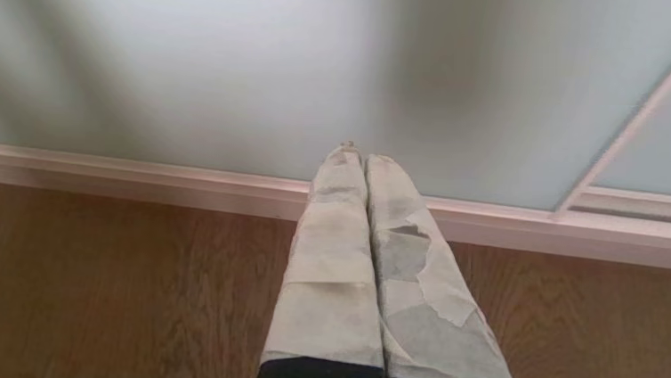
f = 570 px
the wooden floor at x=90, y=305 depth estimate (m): 0.706
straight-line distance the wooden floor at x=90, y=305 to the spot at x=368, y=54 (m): 0.475
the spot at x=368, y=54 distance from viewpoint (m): 0.499
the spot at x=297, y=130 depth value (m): 0.615
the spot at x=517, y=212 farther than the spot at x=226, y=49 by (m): 0.204
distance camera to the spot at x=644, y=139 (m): 0.569
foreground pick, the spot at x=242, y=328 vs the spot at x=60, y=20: spot at x=60, y=20
